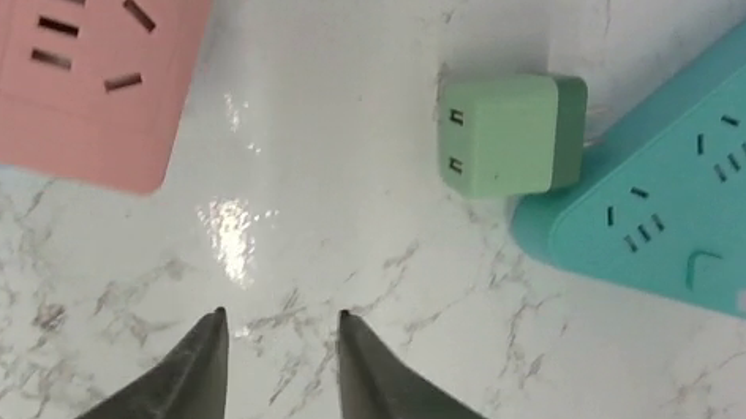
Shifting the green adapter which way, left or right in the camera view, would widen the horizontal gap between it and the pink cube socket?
right
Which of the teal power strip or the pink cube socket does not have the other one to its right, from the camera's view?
the teal power strip
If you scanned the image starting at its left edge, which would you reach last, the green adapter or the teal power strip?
the teal power strip
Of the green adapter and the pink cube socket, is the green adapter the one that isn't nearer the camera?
yes
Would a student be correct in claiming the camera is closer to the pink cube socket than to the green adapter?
yes
